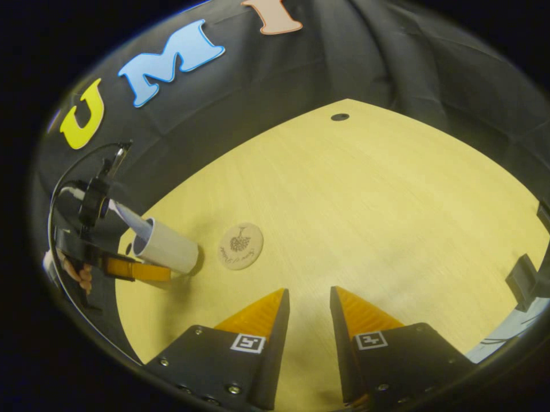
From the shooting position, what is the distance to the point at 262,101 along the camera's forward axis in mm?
525

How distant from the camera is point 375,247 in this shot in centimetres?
20.0

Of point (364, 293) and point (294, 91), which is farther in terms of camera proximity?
point (294, 91)

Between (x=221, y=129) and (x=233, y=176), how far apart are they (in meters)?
0.231

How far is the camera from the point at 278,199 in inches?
13.12

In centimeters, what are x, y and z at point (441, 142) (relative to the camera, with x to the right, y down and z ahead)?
(34.4, -16.4, 24.6)

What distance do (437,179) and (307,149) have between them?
0.947 ft

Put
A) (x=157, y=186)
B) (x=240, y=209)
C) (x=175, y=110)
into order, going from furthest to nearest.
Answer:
1. (x=157, y=186)
2. (x=175, y=110)
3. (x=240, y=209)

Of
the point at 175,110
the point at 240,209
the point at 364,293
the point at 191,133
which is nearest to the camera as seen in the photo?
the point at 364,293

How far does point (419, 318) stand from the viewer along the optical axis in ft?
0.379

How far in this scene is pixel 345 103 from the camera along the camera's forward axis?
20.66 inches

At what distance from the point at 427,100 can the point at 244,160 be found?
684 mm

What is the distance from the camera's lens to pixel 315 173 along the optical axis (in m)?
0.337

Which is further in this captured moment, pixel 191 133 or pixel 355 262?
pixel 191 133

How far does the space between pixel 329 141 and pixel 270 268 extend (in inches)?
13.11

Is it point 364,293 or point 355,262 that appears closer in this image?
point 364,293

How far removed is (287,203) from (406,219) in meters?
0.194

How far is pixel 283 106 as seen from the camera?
560 millimetres

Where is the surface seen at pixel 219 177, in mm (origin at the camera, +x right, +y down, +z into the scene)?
(-156, -89, 492)

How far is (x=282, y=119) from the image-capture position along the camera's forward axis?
597 mm

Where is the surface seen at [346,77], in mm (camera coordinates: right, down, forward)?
(245, -580, 510)

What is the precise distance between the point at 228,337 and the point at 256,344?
0.050 ft

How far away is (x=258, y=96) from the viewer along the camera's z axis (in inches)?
19.95
